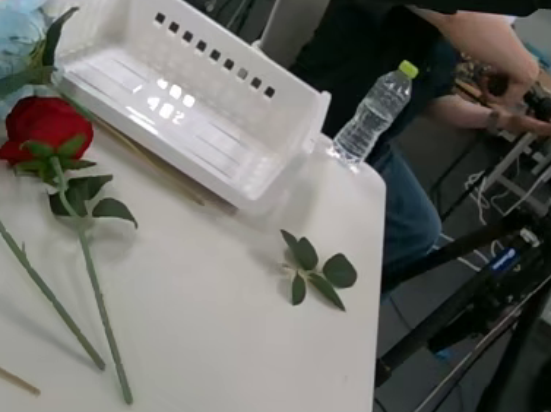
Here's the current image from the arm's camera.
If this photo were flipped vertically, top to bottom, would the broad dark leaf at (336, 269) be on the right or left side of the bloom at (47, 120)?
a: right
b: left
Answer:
a
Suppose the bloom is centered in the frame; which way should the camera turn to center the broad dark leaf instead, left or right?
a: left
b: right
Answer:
b
